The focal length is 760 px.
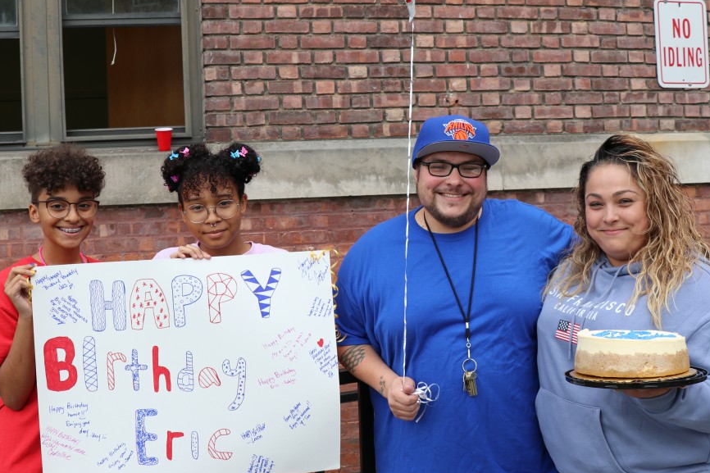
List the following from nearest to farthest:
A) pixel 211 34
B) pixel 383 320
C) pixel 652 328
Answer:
1. pixel 652 328
2. pixel 383 320
3. pixel 211 34

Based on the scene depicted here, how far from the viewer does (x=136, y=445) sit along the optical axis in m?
2.28

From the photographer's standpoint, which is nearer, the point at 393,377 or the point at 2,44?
the point at 393,377

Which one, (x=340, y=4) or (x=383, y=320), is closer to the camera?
(x=383, y=320)

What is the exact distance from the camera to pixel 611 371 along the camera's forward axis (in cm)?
174

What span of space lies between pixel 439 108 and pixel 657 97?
5.09ft

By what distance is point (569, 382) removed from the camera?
1968mm

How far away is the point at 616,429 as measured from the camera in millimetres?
1960

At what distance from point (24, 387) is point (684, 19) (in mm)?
4660

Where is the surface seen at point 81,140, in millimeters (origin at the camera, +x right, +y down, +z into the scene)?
(-1685, -593, 4738)

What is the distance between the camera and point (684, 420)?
181 centimetres

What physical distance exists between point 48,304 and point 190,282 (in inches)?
15.6

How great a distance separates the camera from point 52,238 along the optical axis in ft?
7.50

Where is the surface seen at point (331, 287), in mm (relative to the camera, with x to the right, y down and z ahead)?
(-73, 158, 2400)

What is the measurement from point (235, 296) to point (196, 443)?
442mm

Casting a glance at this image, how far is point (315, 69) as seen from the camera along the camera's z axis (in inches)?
182

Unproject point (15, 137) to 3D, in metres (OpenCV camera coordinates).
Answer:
(-2.07, -0.61, 4.71)

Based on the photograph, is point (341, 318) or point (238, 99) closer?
point (341, 318)

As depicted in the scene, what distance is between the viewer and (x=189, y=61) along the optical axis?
479 centimetres

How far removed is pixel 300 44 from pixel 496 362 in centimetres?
295

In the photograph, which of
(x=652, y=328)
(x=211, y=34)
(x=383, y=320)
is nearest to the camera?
(x=652, y=328)

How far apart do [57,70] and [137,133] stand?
59 cm

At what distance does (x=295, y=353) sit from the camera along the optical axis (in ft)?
7.73
